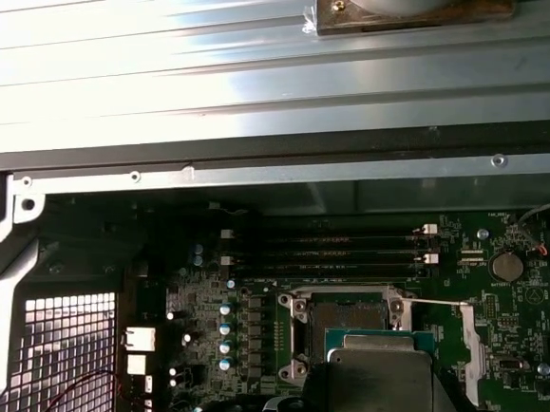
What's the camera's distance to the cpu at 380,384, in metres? Somewhere near 0.145 metres.
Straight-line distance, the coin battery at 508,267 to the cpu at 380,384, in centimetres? Looks like 16.5 centimetres.
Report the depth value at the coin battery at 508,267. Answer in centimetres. About 25.9 centimetres from the camera.
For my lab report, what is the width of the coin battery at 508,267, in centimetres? 2.0 centimetres
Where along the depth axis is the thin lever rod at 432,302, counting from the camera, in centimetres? Looks like 26.9 centimetres.
